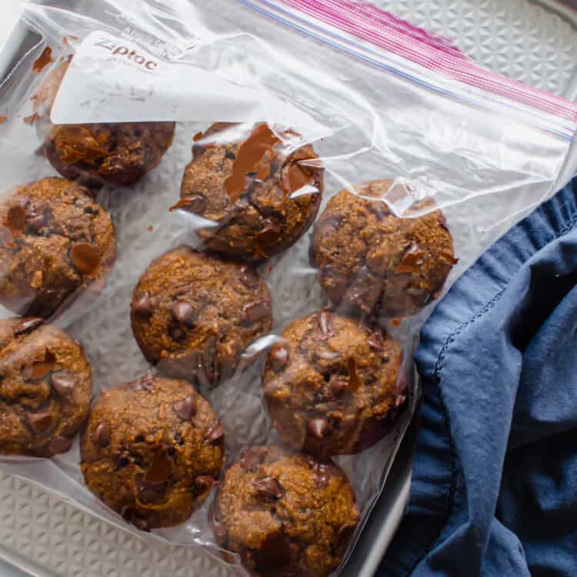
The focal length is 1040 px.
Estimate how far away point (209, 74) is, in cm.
51.2
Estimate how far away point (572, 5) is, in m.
0.577
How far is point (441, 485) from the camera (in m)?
0.504
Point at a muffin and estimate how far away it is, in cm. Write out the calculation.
Pixel: (152, 451)
Opposite edges: (149, 374), (154, 528)
Apparent span = √((154 − 149)² + (528 − 374)²) = 154 px
Real span ≈ 7.2 cm
Distance from the camera = focal length × real span / apparent span = 1040 × 7.2 / 154 = 48.6 cm
